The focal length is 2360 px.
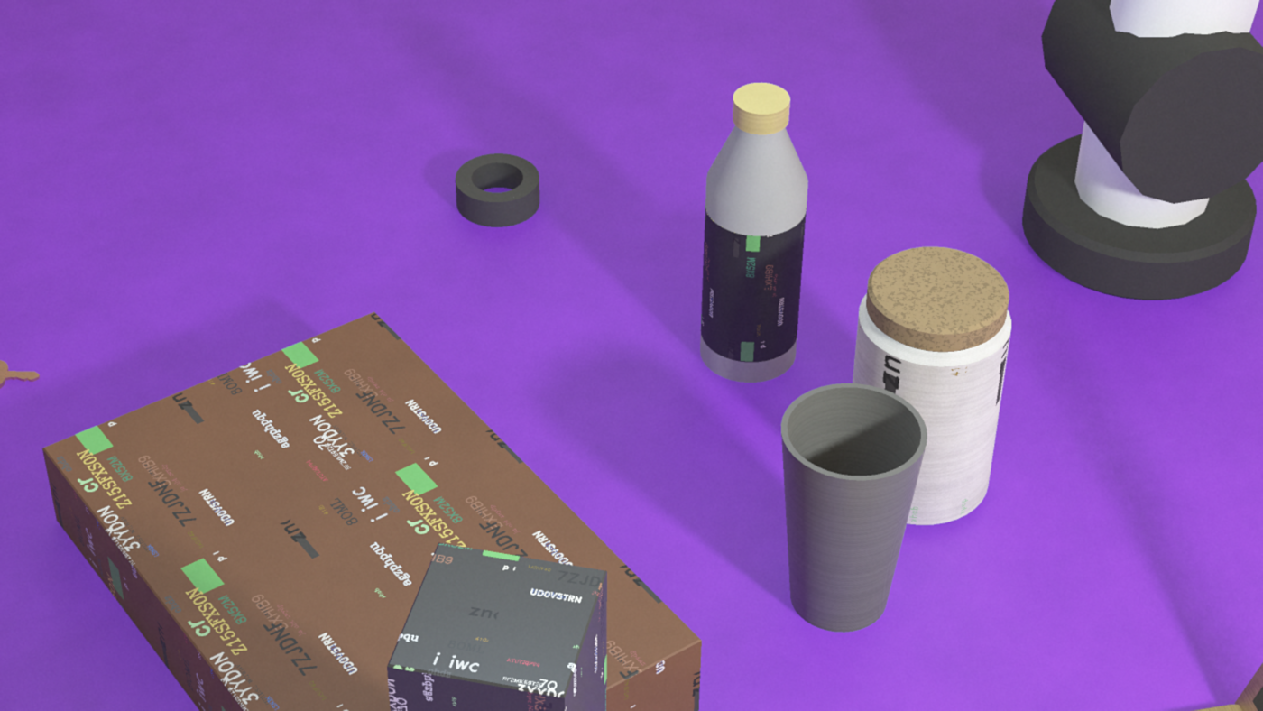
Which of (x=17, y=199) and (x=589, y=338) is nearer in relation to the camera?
(x=589, y=338)

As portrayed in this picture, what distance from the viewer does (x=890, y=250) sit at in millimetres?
1429

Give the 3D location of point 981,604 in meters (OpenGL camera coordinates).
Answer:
(0.179, -0.127, -1.200)

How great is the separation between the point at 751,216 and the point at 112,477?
0.360 metres

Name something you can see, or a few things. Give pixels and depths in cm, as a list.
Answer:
- cup (844, 510): 111.9 cm

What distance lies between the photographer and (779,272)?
128.6 cm

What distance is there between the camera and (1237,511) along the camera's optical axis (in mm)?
1255

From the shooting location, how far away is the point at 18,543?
4.025 ft

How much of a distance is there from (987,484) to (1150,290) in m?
0.206

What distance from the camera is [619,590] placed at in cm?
113.1

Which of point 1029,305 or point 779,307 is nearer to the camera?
point 779,307

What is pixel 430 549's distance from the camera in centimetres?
115.1

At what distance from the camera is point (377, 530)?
1.162m

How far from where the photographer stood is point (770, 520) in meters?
1.246

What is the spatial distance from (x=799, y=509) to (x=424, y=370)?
0.235 metres

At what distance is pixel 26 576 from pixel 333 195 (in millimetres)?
357

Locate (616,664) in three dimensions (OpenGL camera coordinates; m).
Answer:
(-0.007, -0.144, -1.094)
